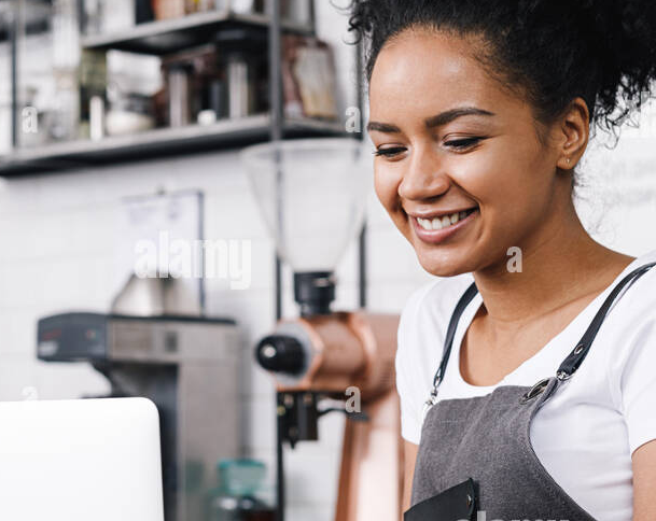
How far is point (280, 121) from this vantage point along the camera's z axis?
10.5ft

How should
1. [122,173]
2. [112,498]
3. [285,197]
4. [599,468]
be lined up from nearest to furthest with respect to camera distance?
1. [112,498]
2. [599,468]
3. [285,197]
4. [122,173]

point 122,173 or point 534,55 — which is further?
point 122,173

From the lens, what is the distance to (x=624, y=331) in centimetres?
125

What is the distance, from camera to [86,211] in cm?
383

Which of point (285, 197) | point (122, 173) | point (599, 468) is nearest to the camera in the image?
point (599, 468)

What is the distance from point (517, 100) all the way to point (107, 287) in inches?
100.0

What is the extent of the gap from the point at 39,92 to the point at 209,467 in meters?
1.02

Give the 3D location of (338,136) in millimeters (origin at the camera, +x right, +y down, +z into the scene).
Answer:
(22, -263, 3331)

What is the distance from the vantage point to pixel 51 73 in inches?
144

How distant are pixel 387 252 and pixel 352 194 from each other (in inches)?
13.3

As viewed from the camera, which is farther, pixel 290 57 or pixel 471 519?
pixel 290 57

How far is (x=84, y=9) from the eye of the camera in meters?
3.53

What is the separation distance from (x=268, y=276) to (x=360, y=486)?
1.01 meters

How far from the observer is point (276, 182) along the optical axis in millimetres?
3005

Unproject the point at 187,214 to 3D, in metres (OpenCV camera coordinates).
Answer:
(-0.32, -0.11, 3.60)

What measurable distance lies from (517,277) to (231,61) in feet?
6.71

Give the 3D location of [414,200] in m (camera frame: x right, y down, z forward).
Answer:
(0.07, -0.05, 1.34)

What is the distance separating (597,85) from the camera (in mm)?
1400

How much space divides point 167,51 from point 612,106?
222cm

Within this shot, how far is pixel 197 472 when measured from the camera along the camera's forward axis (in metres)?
3.22

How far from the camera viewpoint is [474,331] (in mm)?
1489

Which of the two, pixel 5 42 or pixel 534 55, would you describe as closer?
pixel 534 55
